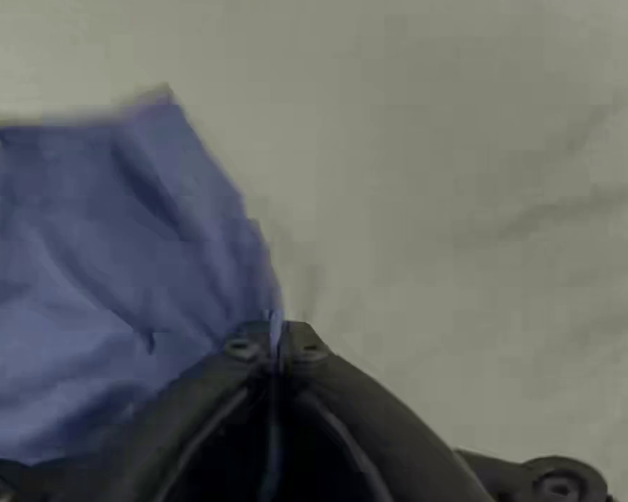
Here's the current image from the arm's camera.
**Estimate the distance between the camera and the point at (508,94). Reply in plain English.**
In this image, the depth of the point at (508,94) is roughly 25.9 centimetres.

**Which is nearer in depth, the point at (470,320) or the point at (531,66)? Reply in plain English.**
Comparing the point at (470,320) and the point at (531,66), the smaller distance from the camera belongs to the point at (470,320).

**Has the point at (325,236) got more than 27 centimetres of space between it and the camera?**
no

